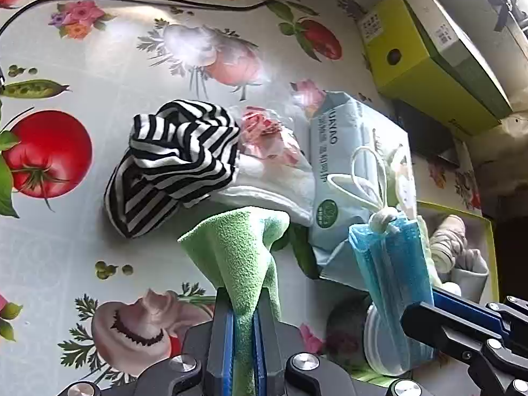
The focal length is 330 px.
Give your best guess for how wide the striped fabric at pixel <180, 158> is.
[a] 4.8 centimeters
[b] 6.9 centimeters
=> [b]
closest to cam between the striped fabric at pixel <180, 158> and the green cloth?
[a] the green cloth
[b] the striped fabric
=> [a]
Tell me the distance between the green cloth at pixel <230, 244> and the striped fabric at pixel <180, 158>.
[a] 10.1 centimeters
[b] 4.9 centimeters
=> [a]
